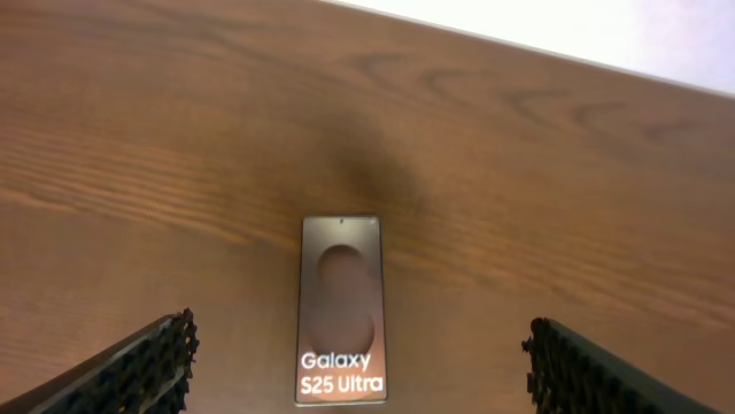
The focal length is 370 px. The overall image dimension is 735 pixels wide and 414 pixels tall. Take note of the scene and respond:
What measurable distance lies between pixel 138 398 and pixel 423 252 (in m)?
0.316

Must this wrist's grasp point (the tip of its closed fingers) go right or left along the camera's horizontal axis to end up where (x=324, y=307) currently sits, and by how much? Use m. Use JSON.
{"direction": "left", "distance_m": 0.039}

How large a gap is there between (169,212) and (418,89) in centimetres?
31.0

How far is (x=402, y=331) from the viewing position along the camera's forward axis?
0.339 m

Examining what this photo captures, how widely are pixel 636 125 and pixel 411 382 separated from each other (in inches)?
17.52

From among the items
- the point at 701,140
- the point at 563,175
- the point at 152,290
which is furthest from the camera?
the point at 701,140

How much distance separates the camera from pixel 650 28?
476 mm

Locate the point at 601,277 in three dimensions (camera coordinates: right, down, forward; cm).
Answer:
(24.4, 7.4, 39.1)

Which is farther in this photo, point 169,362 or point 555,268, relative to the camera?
point 555,268

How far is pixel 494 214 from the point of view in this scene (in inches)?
15.86

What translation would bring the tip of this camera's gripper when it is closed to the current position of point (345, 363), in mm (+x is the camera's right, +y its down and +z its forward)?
(-20, 97, 217)

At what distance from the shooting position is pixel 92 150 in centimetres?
36.4

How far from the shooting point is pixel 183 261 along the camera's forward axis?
1.097 ft

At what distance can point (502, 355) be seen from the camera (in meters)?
0.344

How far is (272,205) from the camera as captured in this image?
369mm

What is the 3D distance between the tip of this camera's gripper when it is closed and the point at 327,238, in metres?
0.261

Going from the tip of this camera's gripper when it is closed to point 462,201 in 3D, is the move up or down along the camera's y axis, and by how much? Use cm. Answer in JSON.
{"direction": "up", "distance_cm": 4.0}

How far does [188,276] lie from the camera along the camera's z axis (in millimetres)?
330

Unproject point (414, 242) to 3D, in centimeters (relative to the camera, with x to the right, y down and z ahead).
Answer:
(4.4, 3.5, 37.6)

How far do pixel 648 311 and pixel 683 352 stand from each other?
0.048m

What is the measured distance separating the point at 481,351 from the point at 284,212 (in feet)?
0.749

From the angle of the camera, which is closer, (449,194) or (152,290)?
(152,290)

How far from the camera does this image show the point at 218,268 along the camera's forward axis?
0.337 meters

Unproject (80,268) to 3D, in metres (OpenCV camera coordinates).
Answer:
(-0.250, 0.053, 0.318)

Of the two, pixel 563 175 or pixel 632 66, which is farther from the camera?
pixel 632 66

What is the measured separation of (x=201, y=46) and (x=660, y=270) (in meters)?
0.581

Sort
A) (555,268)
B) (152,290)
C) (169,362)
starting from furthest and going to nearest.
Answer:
(555,268), (152,290), (169,362)
